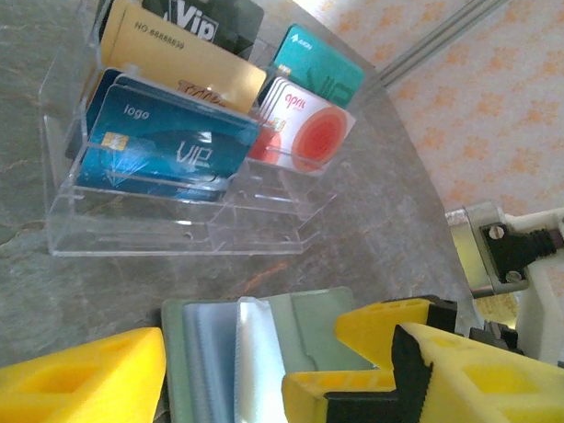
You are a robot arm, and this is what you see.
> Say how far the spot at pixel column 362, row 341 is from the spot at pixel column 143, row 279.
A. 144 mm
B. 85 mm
A
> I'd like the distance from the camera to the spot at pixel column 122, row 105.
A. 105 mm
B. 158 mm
B
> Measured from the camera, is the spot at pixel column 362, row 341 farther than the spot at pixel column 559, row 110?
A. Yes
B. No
B
